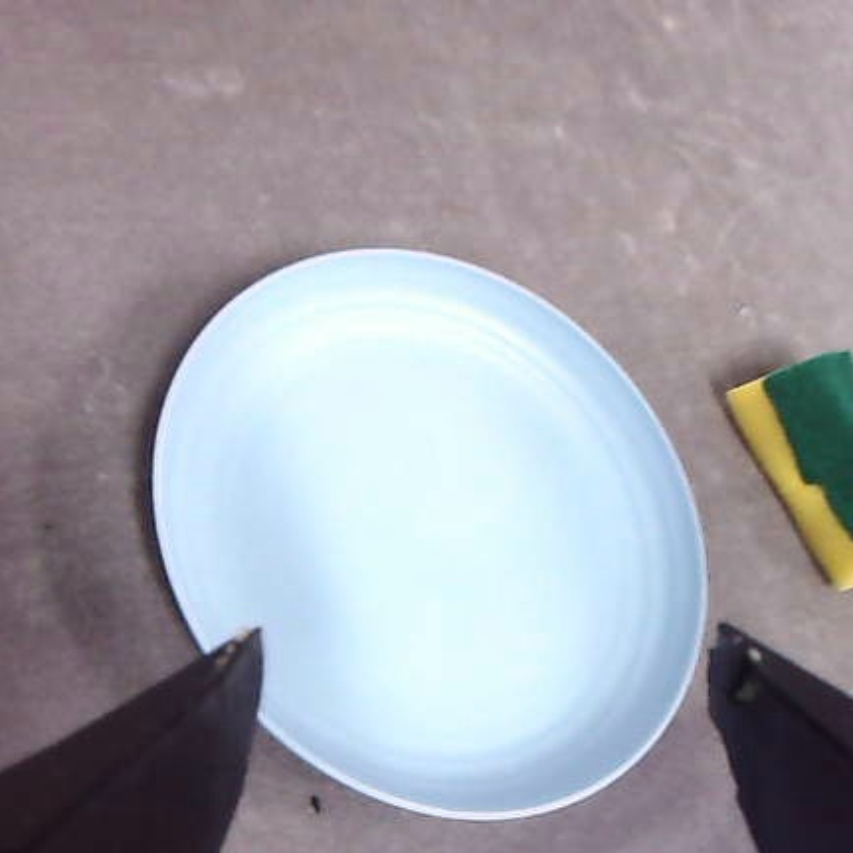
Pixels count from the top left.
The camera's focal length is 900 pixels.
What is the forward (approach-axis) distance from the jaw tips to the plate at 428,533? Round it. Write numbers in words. eighteen centimetres
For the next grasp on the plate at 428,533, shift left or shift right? left
